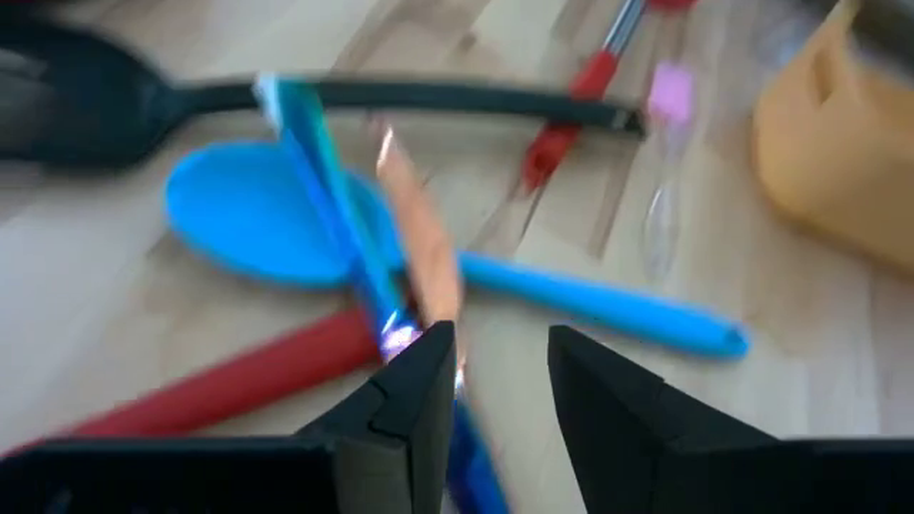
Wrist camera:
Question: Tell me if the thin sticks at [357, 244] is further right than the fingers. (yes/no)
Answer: No

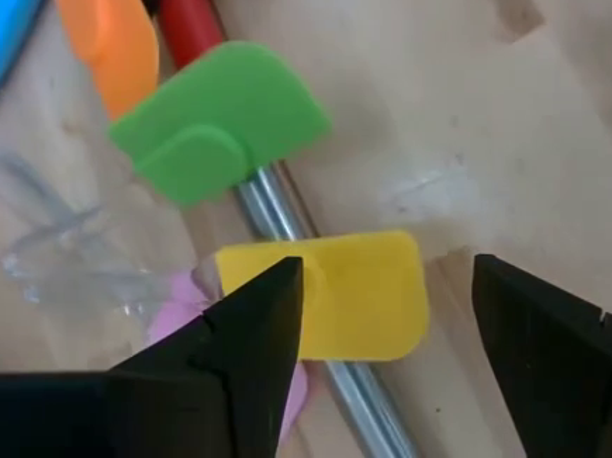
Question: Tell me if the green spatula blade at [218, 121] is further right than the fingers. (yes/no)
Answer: No

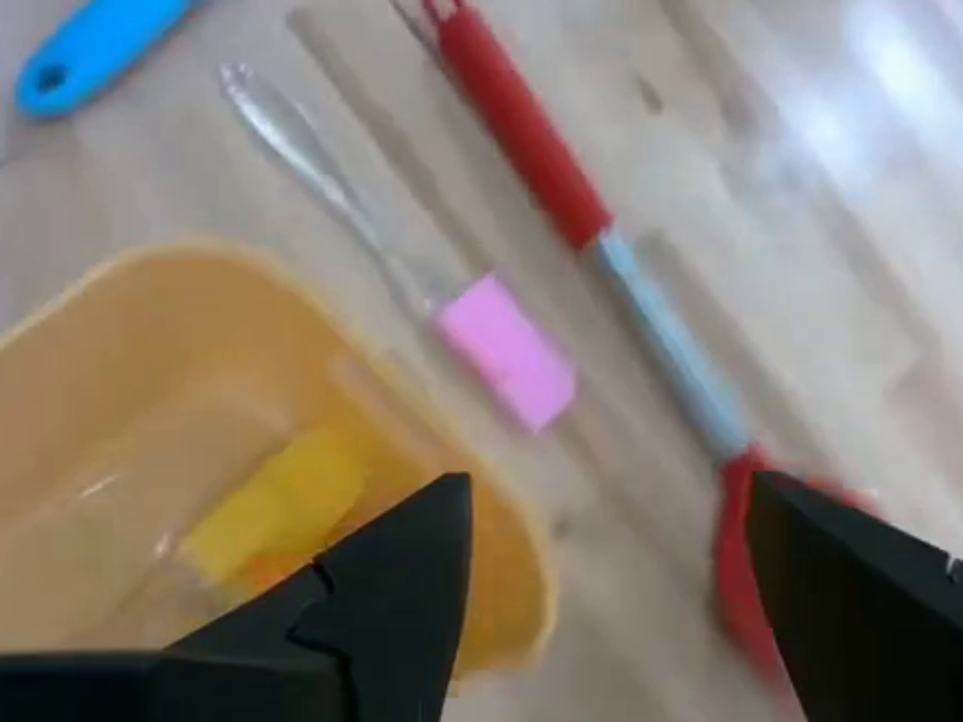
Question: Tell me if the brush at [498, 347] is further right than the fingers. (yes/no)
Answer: No

